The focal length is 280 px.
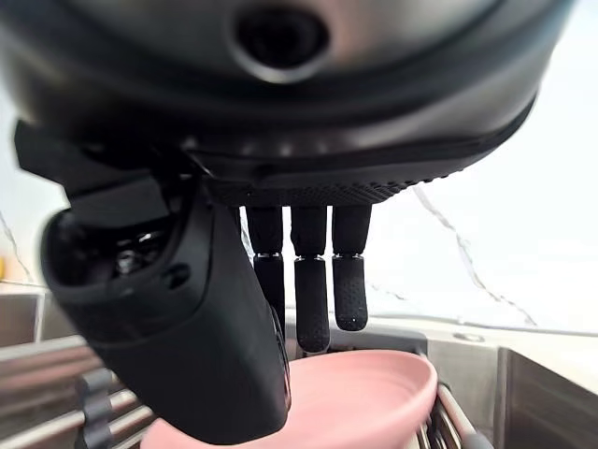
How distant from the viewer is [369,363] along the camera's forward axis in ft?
0.761

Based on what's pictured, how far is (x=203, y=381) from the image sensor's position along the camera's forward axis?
6.0 cm

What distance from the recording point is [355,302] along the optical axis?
0.139m

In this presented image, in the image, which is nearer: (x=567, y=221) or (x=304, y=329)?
(x=304, y=329)

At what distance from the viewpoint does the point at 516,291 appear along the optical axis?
39.9 cm

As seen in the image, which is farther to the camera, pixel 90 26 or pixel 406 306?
pixel 406 306

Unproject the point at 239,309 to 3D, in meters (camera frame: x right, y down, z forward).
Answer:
(-0.013, 0.017, 0.064)

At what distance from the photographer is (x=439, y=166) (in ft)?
0.215

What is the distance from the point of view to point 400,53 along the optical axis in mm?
45

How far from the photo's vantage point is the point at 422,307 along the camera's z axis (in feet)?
1.453

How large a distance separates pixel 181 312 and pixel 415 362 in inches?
8.13

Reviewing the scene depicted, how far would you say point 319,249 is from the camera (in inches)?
5.62

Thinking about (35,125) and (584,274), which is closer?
(35,125)

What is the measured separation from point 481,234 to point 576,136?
175 millimetres

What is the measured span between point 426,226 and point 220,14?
45.7cm

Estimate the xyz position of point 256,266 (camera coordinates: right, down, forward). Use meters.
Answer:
(-0.020, 0.015, 0.136)

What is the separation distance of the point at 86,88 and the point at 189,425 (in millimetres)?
69
